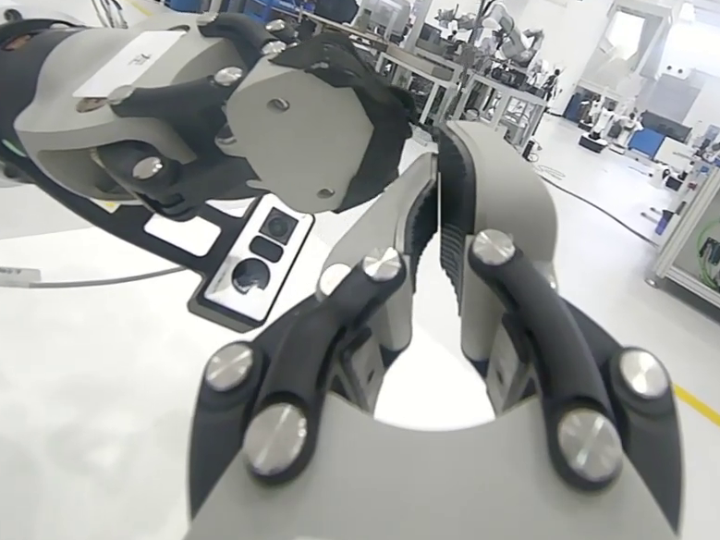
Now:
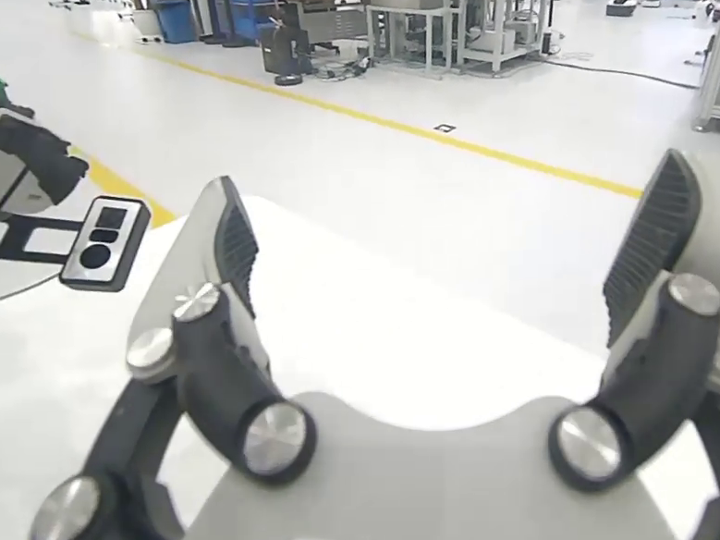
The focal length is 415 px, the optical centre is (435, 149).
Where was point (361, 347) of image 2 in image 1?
hidden
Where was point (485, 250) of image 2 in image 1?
[436, 340]
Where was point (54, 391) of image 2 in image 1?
[19, 436]
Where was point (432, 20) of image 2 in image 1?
[437, 89]
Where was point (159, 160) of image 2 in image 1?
hidden
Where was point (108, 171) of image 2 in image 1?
hidden
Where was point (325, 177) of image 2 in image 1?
hidden
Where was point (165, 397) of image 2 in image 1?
on the gripper
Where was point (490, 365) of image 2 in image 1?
out of view
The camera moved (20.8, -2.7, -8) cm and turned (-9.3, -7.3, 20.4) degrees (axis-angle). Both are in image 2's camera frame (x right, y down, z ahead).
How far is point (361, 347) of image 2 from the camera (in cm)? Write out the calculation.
Same point in image 1: hidden, so can't triangulate
Depth ≈ 44.3 cm
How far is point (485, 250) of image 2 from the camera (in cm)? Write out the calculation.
Same point in image 1: (436, 340)
Lens distortion: small
Without the rotation = (436, 340) rotated by (9.3, 7.3, -20.4) degrees = (539, 246)
Shift in x = 539 − 485 = 54 px
Pixels from centre = 539 − 435 = 104 px
Depth = (focal length × move right − pixels from centre × move ahead) / shift = (415 × 20.8 − 104 × (-8)) / 54 = (8632 − (-832)) / 54 = 9464 / 54 = 175.3 cm
